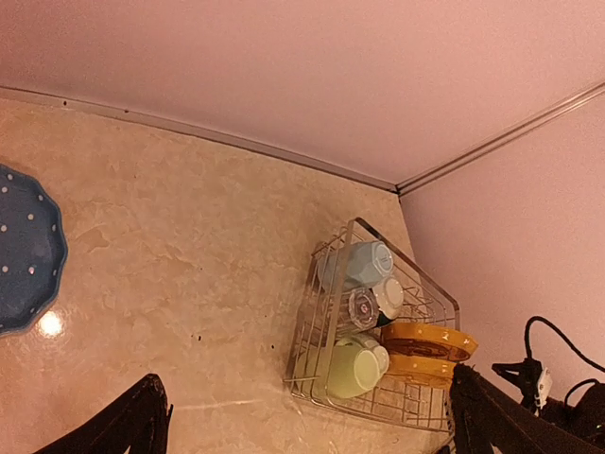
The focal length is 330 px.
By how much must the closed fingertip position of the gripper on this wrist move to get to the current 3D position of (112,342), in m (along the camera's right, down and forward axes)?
(-0.224, 0.084, 0.238)

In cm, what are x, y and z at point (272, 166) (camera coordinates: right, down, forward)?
(-5.9, -11.5, 62.7)

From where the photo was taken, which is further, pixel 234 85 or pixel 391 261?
pixel 391 261

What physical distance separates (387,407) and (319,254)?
1.130 feet

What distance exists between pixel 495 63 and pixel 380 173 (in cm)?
45.5

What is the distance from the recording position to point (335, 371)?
41.0 centimetres

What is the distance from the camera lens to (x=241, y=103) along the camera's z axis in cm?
52.9

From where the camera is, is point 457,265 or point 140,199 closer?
point 140,199

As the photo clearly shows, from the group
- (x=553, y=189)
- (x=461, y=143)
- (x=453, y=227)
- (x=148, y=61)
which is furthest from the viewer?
(x=453, y=227)

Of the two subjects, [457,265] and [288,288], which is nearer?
[288,288]

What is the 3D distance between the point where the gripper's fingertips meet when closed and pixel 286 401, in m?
0.424

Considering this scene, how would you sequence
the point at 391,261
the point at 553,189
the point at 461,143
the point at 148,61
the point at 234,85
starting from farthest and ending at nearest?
the point at 461,143
the point at 553,189
the point at 391,261
the point at 234,85
the point at 148,61

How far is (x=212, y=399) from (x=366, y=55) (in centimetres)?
54.4

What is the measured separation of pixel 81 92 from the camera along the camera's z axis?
1.312ft

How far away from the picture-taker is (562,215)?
25.61 inches

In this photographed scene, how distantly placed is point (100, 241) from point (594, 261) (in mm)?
967

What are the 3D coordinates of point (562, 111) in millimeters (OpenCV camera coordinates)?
(668, -300, 642)

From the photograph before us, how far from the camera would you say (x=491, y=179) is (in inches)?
31.74

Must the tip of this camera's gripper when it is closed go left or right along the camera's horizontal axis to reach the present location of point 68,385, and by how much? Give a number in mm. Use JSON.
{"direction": "left", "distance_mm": 260}

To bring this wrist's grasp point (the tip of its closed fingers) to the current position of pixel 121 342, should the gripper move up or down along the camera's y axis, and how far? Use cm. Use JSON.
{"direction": "down", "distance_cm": 8.5}

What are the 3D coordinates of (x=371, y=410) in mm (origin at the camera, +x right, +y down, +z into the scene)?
(129, 350, 566)

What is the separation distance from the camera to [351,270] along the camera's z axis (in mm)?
512

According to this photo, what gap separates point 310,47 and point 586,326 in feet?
2.749

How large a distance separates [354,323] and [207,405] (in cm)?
23.4

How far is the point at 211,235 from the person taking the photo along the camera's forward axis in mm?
482

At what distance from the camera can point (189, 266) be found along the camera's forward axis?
440 millimetres

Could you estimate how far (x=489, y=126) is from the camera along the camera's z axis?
2.400 feet
